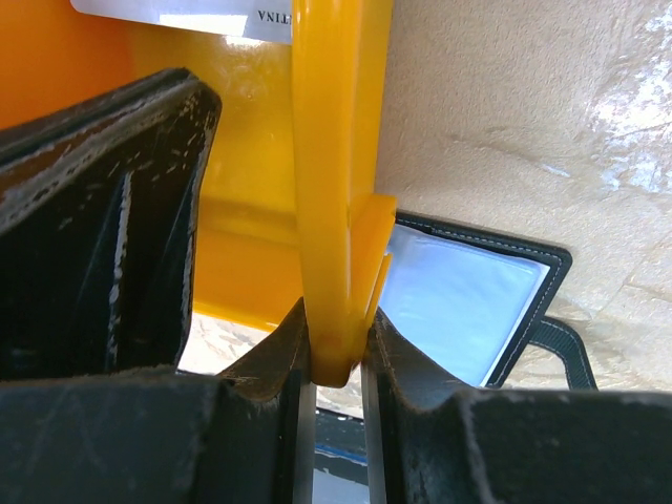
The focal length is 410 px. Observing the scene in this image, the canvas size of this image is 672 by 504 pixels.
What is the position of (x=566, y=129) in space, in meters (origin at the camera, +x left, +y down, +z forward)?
(-0.074, -0.043, 0.137)

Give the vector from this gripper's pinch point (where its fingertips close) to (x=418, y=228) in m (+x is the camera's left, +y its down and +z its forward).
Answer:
(-0.033, -0.031, 0.030)

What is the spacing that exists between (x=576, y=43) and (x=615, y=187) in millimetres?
53

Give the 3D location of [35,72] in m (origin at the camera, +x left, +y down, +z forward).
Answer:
(0.098, -0.059, 0.129)

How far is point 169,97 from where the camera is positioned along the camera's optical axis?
104mm

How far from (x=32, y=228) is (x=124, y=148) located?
26mm

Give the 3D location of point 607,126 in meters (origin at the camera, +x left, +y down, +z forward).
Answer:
(-0.085, -0.043, 0.132)

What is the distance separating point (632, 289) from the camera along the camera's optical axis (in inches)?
6.66

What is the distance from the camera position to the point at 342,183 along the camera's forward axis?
77 mm

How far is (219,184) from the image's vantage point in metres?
0.181

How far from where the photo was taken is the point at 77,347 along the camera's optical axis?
0.095 meters

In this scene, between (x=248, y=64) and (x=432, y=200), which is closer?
(x=248, y=64)

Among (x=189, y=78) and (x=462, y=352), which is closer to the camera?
(x=189, y=78)

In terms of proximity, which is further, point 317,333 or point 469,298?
point 469,298

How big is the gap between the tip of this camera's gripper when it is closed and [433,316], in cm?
7.4

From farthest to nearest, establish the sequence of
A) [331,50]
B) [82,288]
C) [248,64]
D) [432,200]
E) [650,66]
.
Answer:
[432,200] → [248,64] → [650,66] → [82,288] → [331,50]

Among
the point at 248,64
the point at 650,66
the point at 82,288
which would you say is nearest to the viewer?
the point at 82,288

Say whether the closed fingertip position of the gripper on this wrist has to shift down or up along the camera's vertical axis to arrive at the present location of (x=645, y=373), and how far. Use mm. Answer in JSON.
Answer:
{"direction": "down", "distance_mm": 38}

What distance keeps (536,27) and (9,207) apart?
5.51 inches

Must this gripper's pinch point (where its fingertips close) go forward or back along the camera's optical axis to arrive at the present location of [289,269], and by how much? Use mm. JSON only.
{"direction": "forward", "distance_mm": 29}

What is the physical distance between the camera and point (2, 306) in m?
0.079

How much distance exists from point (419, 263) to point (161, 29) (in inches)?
5.39

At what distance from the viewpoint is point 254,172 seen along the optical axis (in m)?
0.173

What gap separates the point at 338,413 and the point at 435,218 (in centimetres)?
20.9

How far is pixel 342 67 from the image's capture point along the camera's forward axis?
0.065m

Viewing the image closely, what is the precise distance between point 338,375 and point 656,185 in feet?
0.413

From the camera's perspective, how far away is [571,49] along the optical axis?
4.81 inches
